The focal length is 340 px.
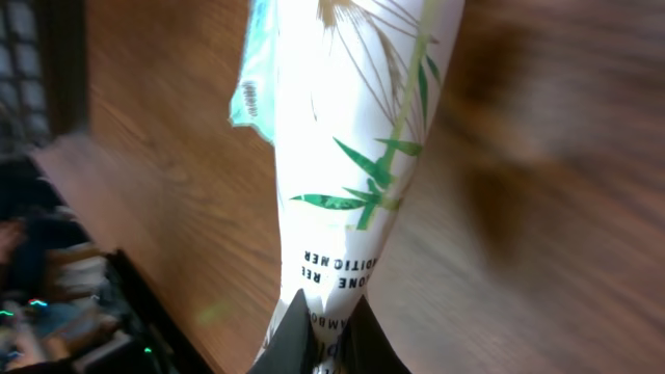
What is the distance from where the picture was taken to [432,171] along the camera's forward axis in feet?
0.531

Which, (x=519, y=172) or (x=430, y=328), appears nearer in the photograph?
(x=519, y=172)

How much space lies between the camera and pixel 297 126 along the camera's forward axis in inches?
3.01

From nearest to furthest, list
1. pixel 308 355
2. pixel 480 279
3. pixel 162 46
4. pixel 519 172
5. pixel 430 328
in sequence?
pixel 308 355 → pixel 519 172 → pixel 480 279 → pixel 430 328 → pixel 162 46

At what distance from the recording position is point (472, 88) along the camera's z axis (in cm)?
14.2

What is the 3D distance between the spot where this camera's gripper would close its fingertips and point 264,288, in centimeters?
18.8

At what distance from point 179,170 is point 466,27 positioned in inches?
10.31

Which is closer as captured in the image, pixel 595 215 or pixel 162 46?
pixel 595 215

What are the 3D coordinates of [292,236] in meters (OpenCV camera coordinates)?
(-0.009, 0.012, 0.083)

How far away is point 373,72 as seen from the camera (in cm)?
6.7

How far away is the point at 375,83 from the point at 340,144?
0.014 metres

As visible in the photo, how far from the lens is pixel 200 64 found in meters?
0.252

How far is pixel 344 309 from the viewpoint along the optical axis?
3.13 inches

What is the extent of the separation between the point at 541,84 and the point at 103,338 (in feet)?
1.454

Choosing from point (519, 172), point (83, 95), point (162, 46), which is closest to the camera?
point (519, 172)

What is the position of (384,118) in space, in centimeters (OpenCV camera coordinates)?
(1.1, -1.4, 7.0)

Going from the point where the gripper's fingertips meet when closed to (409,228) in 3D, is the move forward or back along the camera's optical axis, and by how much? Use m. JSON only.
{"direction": "forward", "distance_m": 0.082}

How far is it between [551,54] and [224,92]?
198mm

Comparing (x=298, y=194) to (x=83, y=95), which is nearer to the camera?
(x=298, y=194)

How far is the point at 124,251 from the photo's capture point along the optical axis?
44.3 centimetres

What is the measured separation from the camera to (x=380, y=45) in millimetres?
66

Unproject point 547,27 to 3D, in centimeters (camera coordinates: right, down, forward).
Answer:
(8.0, -5.8, 12.2)

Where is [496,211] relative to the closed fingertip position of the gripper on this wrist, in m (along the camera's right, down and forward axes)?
(0.074, -0.023, 0.054)

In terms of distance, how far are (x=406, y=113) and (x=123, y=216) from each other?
0.446m

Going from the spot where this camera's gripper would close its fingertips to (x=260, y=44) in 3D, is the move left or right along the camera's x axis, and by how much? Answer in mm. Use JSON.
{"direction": "left", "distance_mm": 32}

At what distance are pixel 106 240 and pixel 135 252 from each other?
0.094 meters

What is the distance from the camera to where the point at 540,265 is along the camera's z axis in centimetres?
14.2
